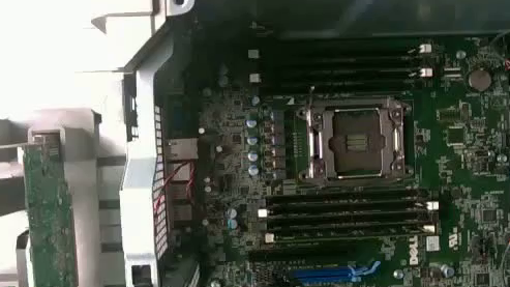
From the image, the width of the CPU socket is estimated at 3.3 in.
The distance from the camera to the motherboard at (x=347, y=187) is 14.2 in.
